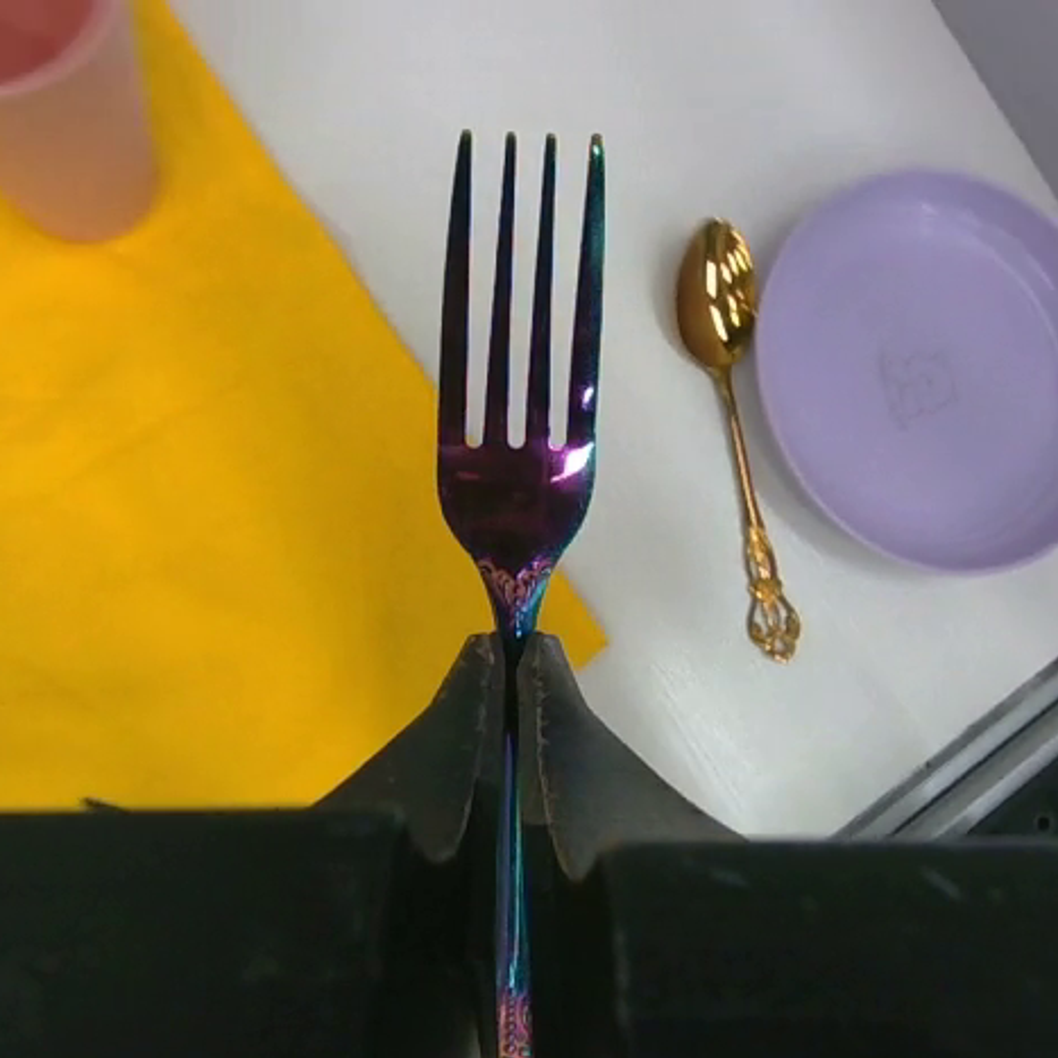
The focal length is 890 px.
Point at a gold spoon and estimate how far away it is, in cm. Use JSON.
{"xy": [714, 282], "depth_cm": 40.2}
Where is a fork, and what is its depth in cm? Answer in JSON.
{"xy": [513, 499], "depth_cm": 14.5}
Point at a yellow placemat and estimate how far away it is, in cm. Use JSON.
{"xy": [112, 542], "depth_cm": 36.8}
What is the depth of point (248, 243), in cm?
39.2
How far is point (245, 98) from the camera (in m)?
0.40
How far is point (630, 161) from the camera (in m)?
0.43
